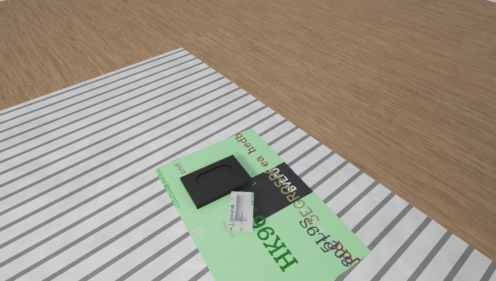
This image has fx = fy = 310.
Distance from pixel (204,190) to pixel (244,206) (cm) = 7.4
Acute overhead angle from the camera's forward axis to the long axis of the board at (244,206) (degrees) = 2
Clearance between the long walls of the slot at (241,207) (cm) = 1.9
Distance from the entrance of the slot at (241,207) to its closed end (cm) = 0.5
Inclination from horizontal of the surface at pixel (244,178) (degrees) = 1
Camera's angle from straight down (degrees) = 47
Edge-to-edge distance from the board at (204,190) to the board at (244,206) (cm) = 0.5
